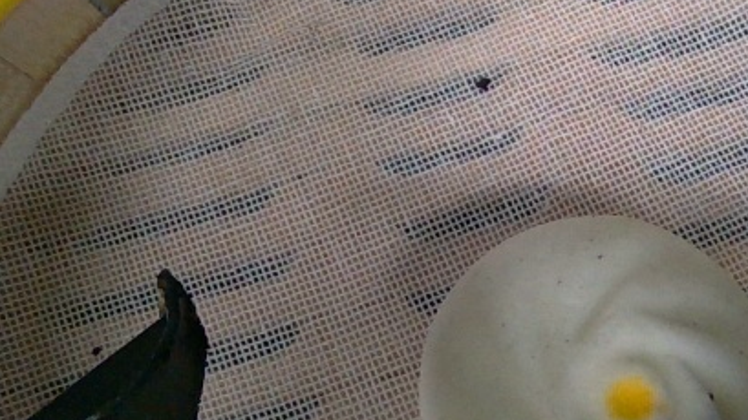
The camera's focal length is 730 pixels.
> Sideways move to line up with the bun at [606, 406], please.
13 millimeters to the right
